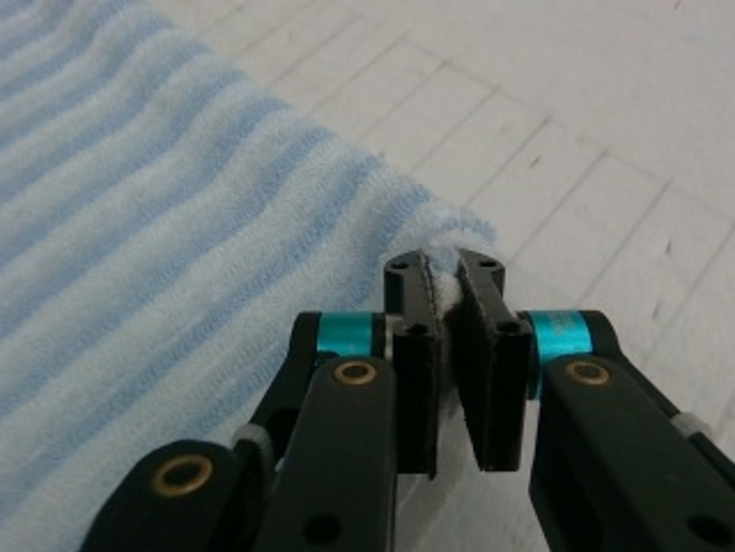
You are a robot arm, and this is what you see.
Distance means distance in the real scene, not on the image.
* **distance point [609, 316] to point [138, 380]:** 10.8 cm
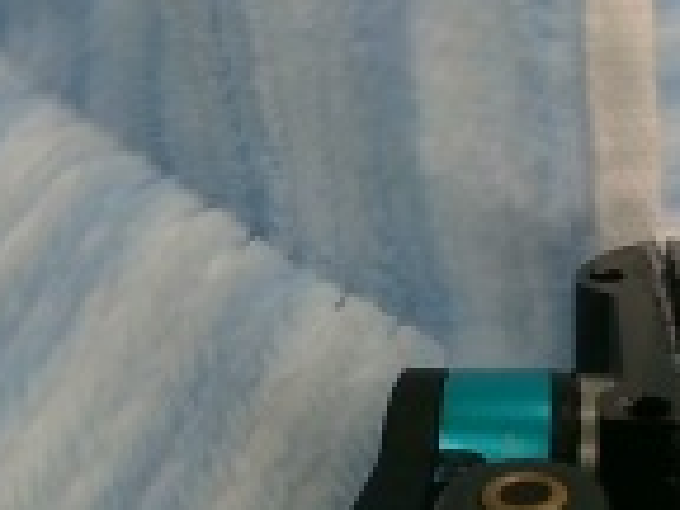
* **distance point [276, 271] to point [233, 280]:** 0.4 cm
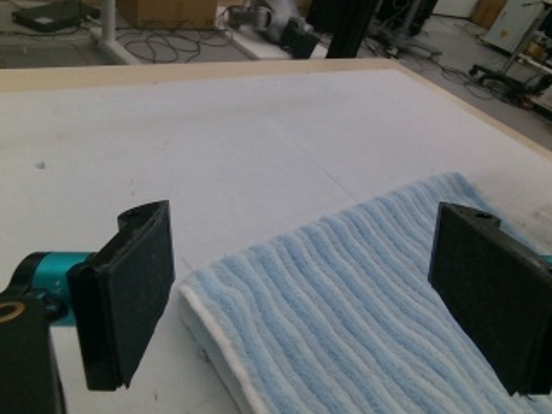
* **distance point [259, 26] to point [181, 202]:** 236.3 cm
